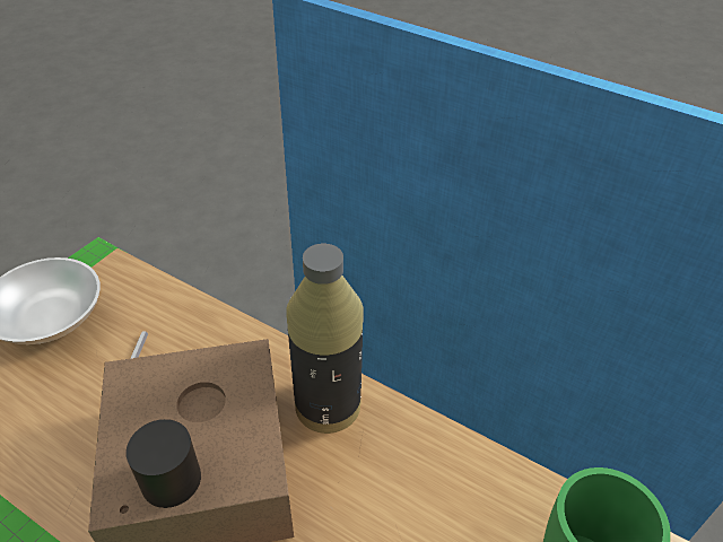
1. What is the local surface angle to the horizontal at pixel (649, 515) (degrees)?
89
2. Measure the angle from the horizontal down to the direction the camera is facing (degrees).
44
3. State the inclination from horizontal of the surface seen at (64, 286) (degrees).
36
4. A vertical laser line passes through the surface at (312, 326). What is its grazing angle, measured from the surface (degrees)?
25
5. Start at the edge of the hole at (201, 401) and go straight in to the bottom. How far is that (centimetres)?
0.7
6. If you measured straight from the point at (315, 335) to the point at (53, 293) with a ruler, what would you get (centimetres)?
35.9
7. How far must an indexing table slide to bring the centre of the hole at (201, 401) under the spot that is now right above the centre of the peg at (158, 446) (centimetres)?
6.9
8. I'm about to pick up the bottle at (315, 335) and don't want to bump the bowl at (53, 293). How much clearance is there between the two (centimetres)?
22.3
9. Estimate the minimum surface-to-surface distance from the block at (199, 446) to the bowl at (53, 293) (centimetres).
9.5
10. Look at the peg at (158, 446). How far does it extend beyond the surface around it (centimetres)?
4.6
